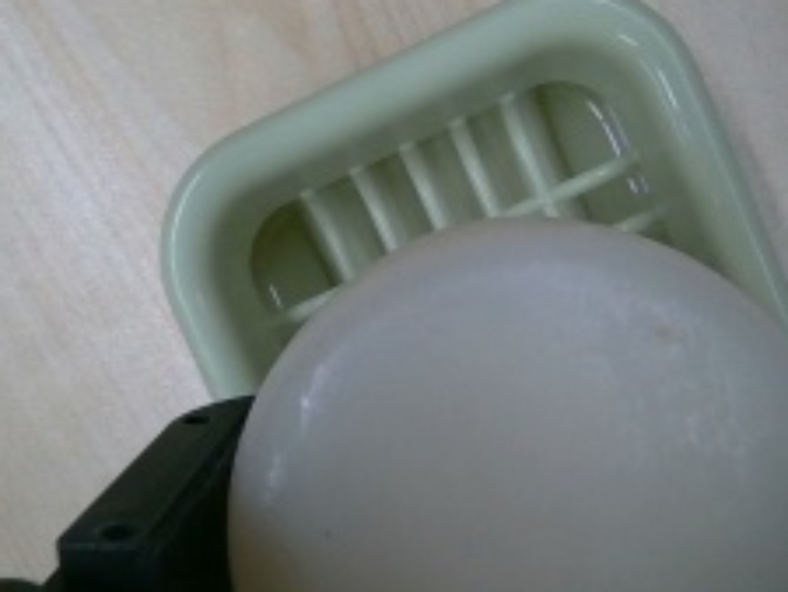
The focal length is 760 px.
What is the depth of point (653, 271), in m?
0.072
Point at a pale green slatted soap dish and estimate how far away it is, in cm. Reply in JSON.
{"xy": [541, 117], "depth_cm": 11.9}
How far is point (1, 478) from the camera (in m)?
0.151
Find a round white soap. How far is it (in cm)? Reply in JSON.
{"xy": [544, 523], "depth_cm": 7.2}
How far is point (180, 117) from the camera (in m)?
0.139
